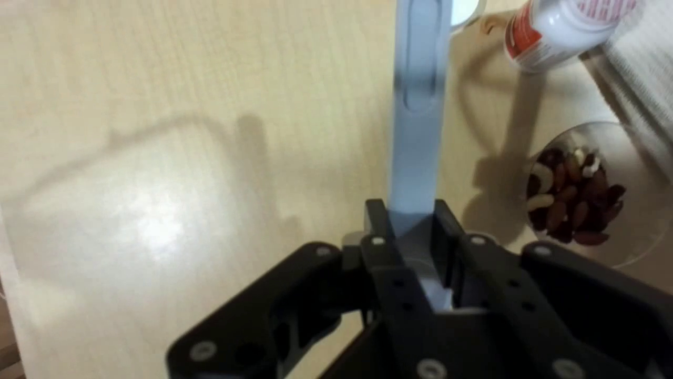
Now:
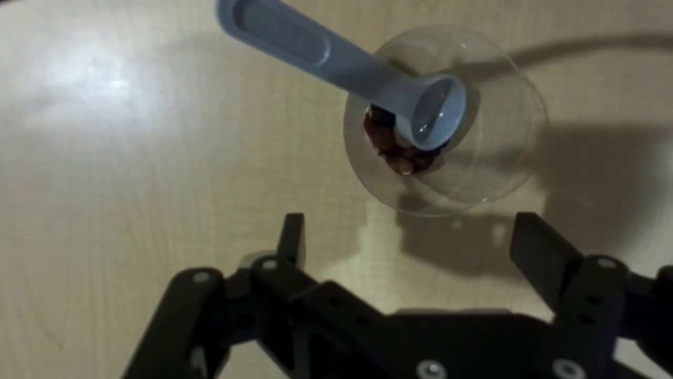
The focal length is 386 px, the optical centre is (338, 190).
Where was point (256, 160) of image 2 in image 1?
out of view
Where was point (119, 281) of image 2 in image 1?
out of view
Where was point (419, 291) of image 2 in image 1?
out of view
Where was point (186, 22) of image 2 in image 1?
hidden
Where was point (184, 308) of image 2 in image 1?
on the gripper
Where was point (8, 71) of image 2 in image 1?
out of view
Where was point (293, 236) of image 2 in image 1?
on the gripper
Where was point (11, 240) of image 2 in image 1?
out of view
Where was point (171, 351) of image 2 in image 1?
on the gripper
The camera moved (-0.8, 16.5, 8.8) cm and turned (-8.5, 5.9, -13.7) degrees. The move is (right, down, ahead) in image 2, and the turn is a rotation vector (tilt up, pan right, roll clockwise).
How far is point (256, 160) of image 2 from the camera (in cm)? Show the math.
Match in image 1: out of view, so can't triangulate
Depth by eye ≈ 24.9 cm
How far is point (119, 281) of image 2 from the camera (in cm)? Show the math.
Match in image 1: out of view, so can't triangulate
Depth by eye ≈ 26.3 cm
